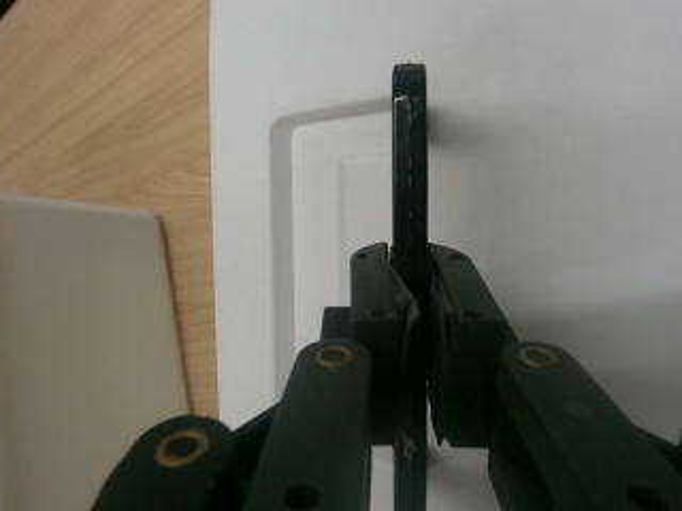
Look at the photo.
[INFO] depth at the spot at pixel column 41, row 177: 48 centimetres.
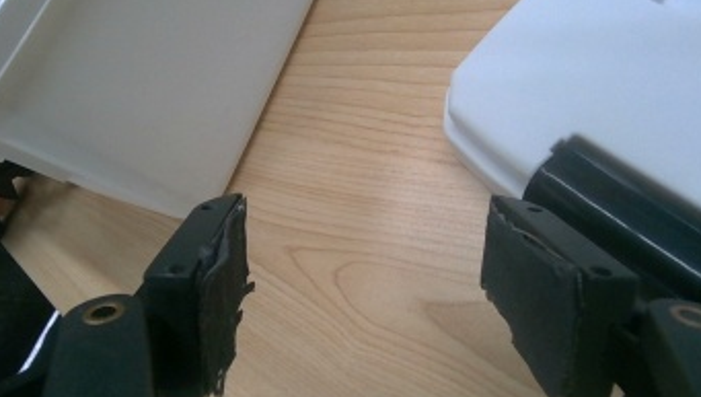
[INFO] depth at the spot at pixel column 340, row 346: 18 centimetres.
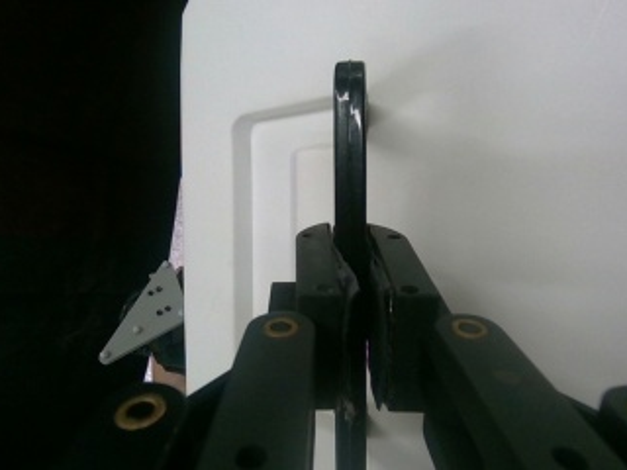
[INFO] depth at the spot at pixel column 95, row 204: 109 centimetres.
